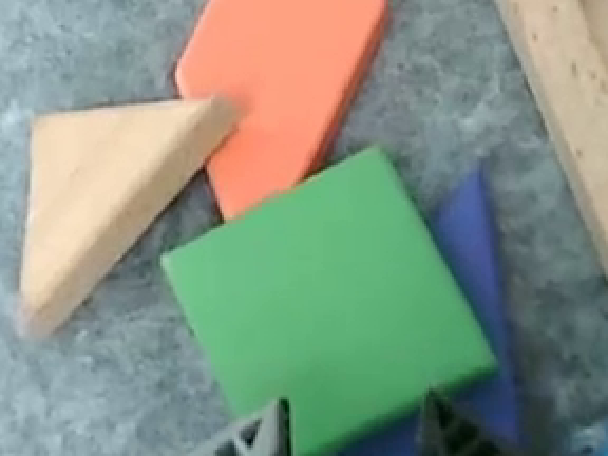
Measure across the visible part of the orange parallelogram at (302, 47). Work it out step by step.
Physical size ≈ 3.0 cm
Edge pixels: (208, 1), (364, 77)
Size in the image = √((364 − 208)² + (77 − 1)²) = 174 px
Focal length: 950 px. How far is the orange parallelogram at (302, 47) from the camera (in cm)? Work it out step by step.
Depth = focal length × physical size / size in the image = 950 × 3.0 / 174 = 16.4 cm
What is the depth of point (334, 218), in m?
0.143
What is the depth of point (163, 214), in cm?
16.1
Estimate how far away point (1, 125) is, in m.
0.166
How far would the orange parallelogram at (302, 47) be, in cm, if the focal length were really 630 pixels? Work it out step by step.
Depth = focal length × physical size / size in the image = 630 × 3.0 / 174 = 10.9 cm
